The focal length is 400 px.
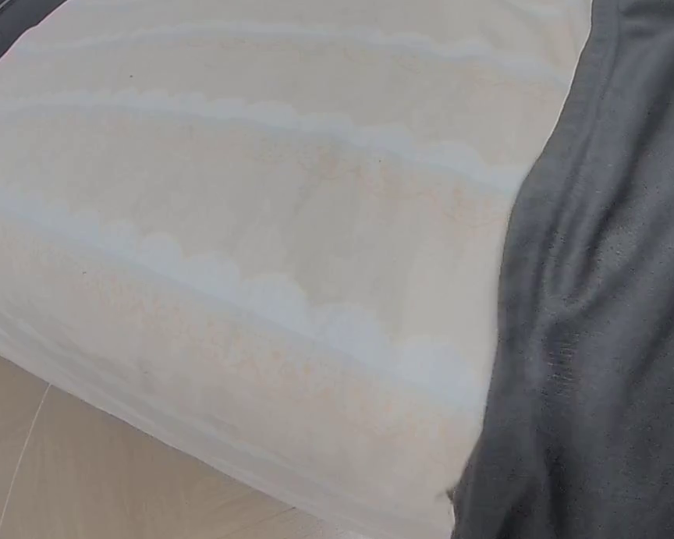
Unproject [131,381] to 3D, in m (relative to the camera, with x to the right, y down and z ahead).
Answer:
(-0.095, 0.045, 0.179)

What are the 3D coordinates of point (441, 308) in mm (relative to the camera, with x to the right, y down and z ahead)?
(31, 11, 121)

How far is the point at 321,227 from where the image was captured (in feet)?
0.485

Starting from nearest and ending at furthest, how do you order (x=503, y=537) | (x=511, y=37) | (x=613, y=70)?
(x=503, y=537), (x=613, y=70), (x=511, y=37)

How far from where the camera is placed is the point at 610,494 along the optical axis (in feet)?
0.274

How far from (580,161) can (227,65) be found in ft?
0.629

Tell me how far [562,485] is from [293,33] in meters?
0.263

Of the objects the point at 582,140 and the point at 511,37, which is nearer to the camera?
the point at 582,140

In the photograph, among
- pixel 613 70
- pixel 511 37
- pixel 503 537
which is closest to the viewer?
pixel 503 537

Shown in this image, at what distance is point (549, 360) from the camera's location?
0.334 ft

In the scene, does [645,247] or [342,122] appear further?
[342,122]

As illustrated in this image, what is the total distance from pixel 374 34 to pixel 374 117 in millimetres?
77

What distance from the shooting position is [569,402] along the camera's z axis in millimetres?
96

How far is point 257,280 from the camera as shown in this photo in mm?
144

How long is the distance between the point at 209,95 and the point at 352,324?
0.157m

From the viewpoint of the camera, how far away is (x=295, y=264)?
143mm

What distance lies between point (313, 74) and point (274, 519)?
522 mm

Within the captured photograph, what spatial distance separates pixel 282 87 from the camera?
20.3 centimetres

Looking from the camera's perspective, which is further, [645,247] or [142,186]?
[142,186]

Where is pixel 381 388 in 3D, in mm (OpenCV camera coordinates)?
(12, 35, 116)

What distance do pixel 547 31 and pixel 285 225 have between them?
0.176m

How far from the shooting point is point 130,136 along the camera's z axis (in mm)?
216

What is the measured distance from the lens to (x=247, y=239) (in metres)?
0.153
